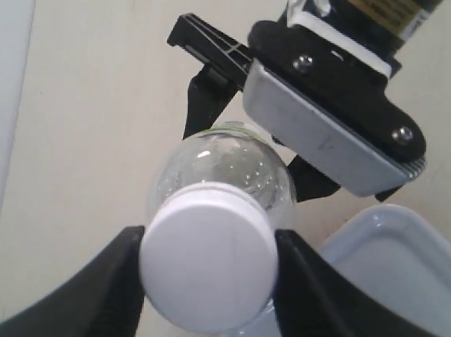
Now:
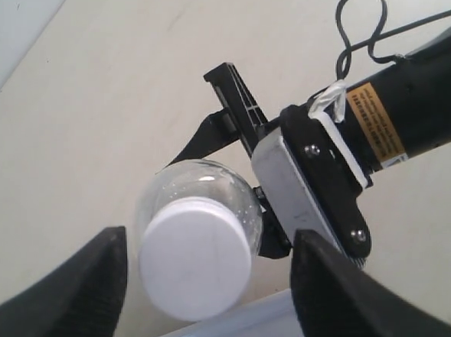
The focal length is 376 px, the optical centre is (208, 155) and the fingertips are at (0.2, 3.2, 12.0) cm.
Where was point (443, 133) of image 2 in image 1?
out of view
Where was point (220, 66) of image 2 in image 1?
[177, 23]
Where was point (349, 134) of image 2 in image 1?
[345, 22]
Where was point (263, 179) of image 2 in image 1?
[265, 123]
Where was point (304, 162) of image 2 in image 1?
[299, 81]
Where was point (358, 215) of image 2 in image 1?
[395, 110]
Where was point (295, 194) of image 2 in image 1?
[307, 122]
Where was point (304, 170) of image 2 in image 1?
[304, 90]
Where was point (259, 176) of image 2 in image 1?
[259, 122]
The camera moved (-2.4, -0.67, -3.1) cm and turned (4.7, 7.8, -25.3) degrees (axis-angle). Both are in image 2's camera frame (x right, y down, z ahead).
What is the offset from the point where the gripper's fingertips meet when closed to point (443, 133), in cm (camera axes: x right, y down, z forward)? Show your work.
In image 1: out of view, so can't triangulate
Estimated depth: about 21.3 cm
Right of the camera: about 13.1 cm
Down from the camera: about -1.3 cm
Offset = (right, down, depth) - fingertips = (13.1, -1.3, 21.3) - (0.2, 3.2, 12.0) = (12.9, -4.5, 9.3) cm
Between the fingers? no
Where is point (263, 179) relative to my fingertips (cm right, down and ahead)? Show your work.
In image 1: (265, 123)
Lens distortion: small
With the camera's turn undone = (265, 123) rotated by (-4.7, -7.8, 25.3) degrees = (216, 169)
Disparity in x = 216 - 263 = -47 px
Pixels from centre = 216 - 208 = 8 px
Depth = (focal length * move right - pixels from centre * move ahead) / disparity = (376 * (-2.4) - 8 * (-3.1)) / (-47) = (-902.4 - (-24.8)) / (-47) = -877.6 / (-47) = 18.7 cm
Right of the camera = (x - centre x) * depth / focal length = (263 - 208) * 18.7 / 376 = 2.7 cm
Down from the camera = (y - centre y) * depth / focal length = (179 - 155) * 18.7 / 376 = 1.2 cm
Offset = (right, down, depth) - fingertips = (2.7, 1.2, 18.7) - (0.2, 3.2, 12.0) = (2.5, -2.0, 6.7) cm
Between the fingers? no
